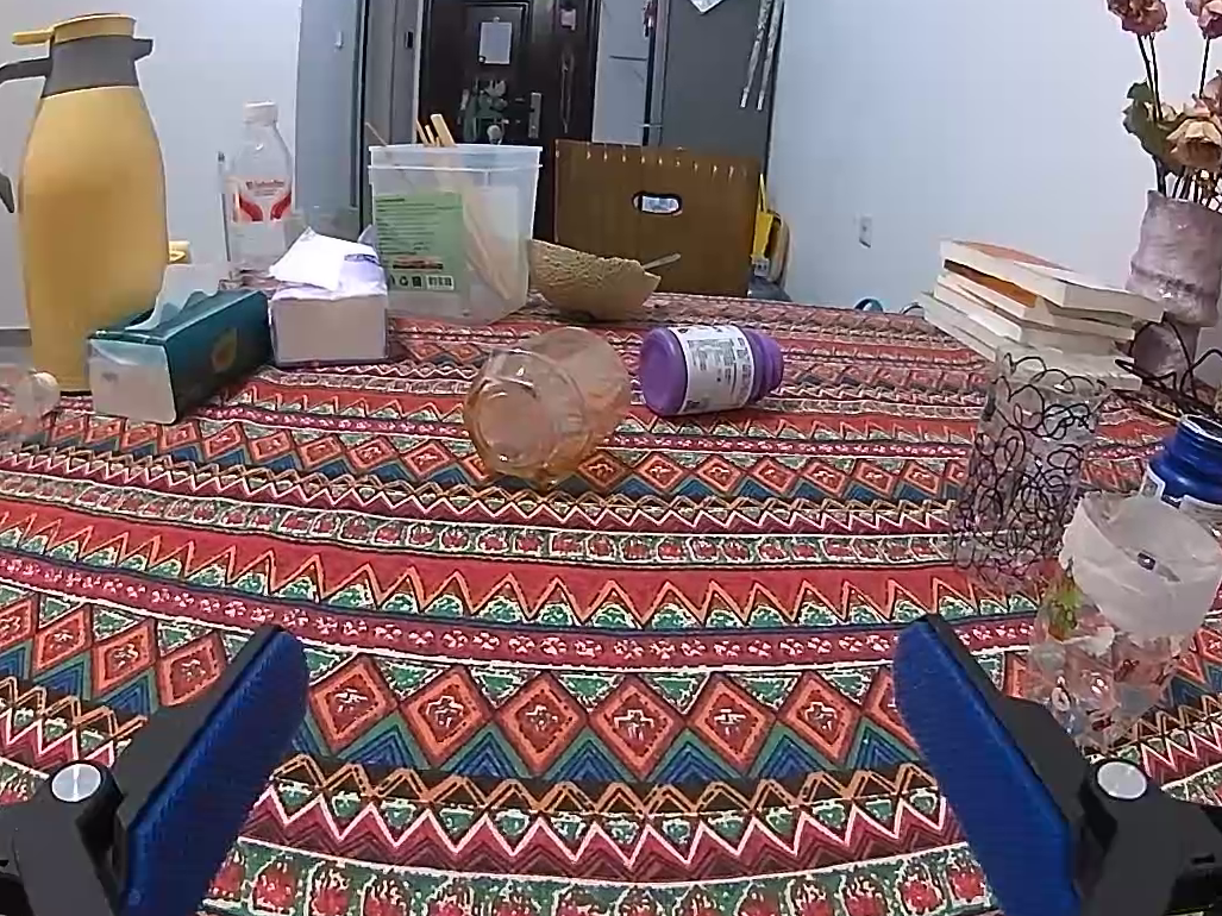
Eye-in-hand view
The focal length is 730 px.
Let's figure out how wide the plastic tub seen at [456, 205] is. 160 millimetres
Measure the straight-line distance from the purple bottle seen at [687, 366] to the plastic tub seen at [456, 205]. 309 millimetres
